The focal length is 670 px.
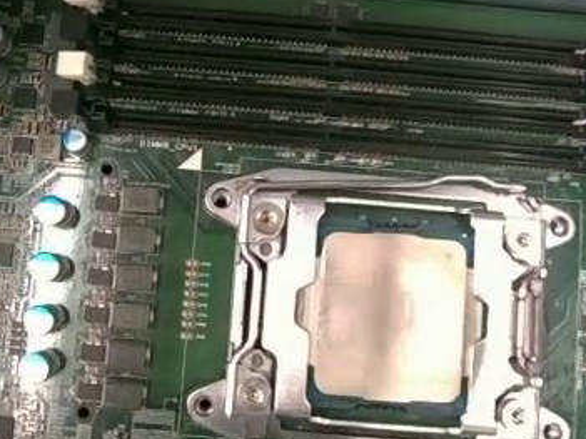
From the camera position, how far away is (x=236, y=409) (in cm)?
17.3

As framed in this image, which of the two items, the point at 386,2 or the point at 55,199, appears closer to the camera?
the point at 55,199

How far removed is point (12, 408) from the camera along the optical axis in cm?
17.1

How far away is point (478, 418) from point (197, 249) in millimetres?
86

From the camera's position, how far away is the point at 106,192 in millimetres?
179

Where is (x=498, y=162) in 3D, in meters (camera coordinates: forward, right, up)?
(0.189, 0.057, 0.016)

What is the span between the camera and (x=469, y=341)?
0.178 metres

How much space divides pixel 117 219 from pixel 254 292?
0.138 ft

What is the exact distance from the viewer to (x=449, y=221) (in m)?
0.186

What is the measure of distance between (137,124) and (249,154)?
3.2cm

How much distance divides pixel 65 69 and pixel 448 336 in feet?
0.392

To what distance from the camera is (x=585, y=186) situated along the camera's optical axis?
0.193 meters

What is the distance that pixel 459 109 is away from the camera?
0.616ft

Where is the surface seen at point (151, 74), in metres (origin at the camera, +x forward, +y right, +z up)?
(0.180, -0.039, 0.040)

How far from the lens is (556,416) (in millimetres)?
186

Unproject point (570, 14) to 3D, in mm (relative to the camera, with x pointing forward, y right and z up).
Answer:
(195, 79, 59)

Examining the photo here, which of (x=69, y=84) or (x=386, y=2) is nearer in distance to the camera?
(x=69, y=84)

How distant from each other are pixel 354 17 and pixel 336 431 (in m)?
0.114

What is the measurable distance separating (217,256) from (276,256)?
1.6 cm

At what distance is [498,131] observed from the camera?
7.49 inches
